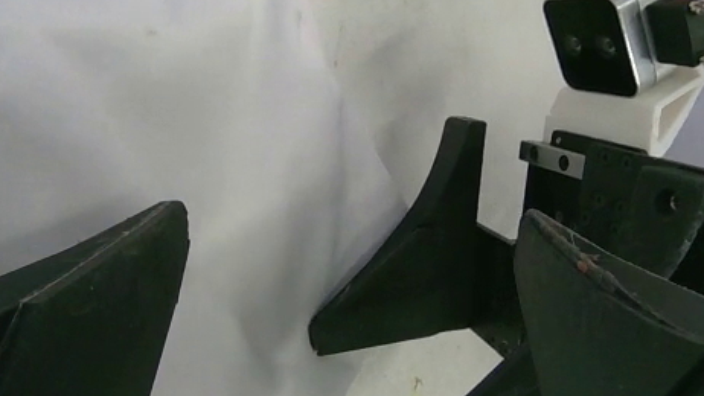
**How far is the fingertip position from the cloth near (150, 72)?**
11 centimeters

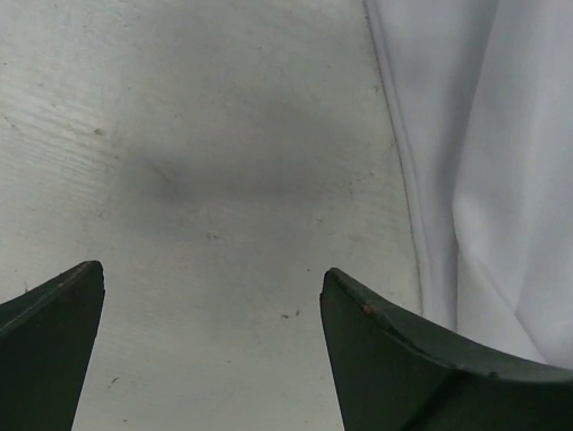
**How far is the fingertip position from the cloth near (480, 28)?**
14 centimeters

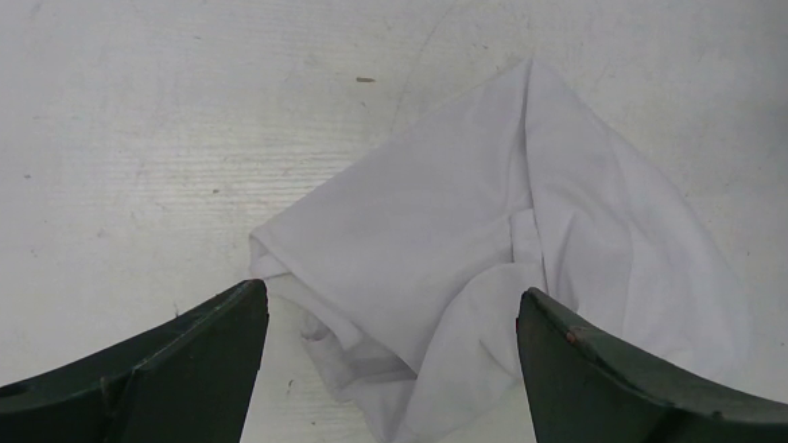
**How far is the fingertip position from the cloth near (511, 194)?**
25 centimeters

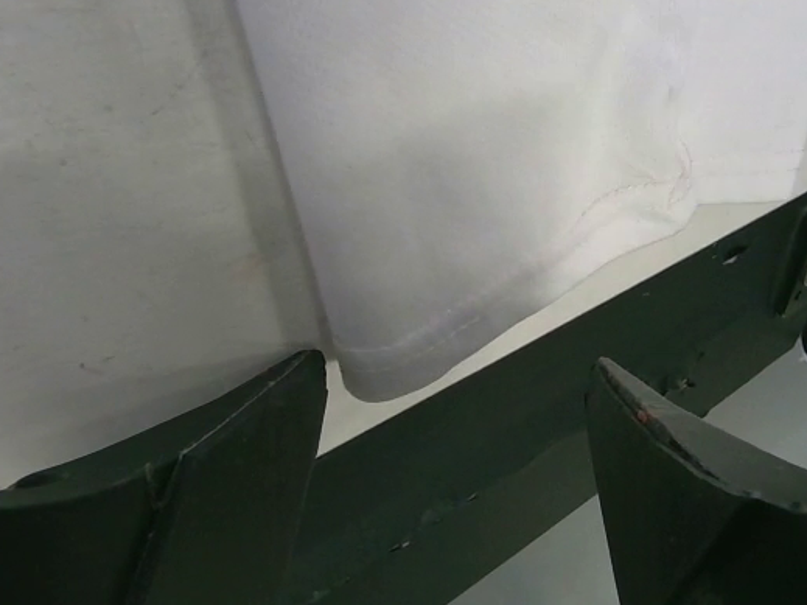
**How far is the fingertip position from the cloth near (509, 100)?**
7 centimeters

